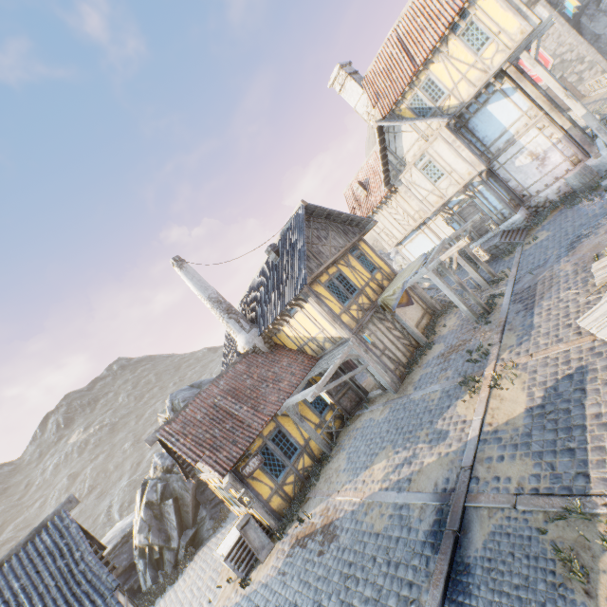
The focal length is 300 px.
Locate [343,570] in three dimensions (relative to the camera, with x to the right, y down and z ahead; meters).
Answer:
(0.97, 6.44, 7.32)

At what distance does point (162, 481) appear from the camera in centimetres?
1822

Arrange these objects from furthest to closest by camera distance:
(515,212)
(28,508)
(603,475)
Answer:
(28,508)
(515,212)
(603,475)

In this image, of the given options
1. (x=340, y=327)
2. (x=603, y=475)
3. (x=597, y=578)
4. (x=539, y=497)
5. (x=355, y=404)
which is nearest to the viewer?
(x=597, y=578)

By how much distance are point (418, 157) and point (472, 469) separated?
16214 millimetres

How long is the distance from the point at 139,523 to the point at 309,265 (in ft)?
57.0

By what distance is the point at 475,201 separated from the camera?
17.0 meters

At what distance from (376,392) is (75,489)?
70829mm

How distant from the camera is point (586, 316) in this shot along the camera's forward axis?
7.65m

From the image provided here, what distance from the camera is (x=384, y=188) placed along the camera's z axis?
18.9 m

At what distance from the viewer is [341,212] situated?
1526 cm

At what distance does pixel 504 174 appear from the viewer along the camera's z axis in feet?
53.6

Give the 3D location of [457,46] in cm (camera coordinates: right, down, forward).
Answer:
(728, -1212, 1434)

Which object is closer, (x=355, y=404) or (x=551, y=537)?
(x=551, y=537)

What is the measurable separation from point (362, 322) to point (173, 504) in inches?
583

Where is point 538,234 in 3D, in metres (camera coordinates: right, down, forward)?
(11.21, -3.29, 14.50)

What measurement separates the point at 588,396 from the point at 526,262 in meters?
8.85

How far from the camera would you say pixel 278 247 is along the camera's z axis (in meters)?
15.7

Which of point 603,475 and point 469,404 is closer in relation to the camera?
point 603,475

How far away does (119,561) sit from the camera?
702 inches

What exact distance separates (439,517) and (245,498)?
6121 millimetres

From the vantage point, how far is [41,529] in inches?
364
